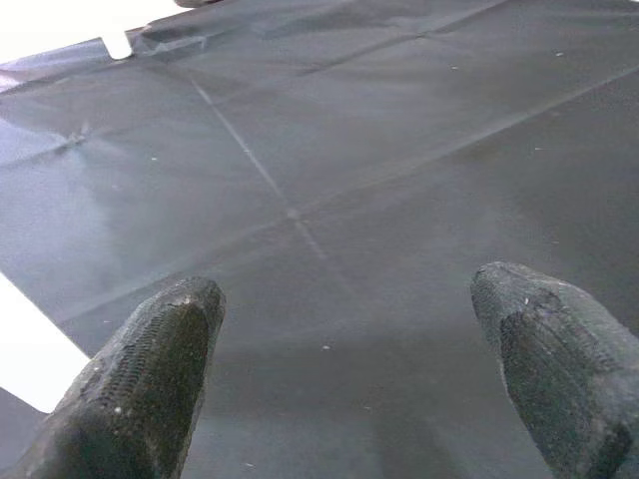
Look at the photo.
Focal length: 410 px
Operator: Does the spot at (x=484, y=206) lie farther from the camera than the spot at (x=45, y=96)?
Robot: no
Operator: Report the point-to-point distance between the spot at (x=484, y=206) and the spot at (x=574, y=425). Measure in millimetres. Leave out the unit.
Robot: 230
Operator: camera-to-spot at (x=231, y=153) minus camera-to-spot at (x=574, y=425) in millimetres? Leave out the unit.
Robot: 310
